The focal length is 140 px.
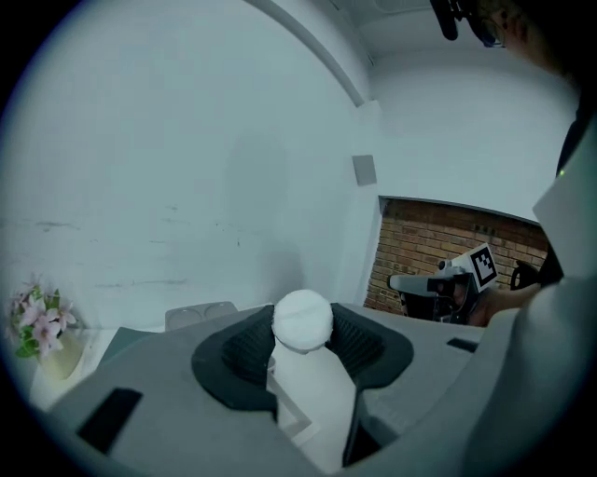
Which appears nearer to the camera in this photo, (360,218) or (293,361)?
(293,361)

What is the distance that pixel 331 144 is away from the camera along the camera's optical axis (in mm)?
690

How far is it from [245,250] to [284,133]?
466 millimetres

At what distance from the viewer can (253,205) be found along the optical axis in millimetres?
456

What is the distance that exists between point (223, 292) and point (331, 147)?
0.858m

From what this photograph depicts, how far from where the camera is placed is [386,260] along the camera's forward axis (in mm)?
1017

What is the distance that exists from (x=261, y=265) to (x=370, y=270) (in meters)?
0.947

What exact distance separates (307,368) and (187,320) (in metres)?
0.330

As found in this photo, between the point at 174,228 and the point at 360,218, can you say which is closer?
the point at 174,228

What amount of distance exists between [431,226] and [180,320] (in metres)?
1.380

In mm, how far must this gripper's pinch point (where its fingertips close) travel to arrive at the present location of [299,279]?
617

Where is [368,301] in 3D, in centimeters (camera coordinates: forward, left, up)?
(109.1, -59.8, -55.3)

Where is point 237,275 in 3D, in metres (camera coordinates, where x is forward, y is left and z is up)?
(0.458, 0.217, -0.131)

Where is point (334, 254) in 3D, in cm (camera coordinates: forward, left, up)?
(91.0, -22.8, -11.2)

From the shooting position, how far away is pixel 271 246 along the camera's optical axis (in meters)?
0.544

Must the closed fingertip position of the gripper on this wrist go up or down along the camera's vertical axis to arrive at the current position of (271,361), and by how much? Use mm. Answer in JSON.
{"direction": "down", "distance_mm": 197}

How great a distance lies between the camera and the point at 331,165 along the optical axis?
2.376 ft

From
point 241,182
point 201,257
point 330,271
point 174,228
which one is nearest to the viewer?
point 174,228

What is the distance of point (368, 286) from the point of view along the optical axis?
3.621 ft

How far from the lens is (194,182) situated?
1.028 ft

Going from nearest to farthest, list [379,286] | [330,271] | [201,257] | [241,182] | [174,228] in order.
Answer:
1. [174,228]
2. [201,257]
3. [241,182]
4. [330,271]
5. [379,286]

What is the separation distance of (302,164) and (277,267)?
463mm

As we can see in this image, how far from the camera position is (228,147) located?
352 millimetres

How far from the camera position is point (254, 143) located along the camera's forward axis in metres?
0.406

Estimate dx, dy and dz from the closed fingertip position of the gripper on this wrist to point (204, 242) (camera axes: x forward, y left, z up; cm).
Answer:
(25.5, 28.5, 3.9)

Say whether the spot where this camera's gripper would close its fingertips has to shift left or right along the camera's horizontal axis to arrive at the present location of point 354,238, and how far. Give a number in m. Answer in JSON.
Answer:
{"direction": "right", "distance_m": 0.389}
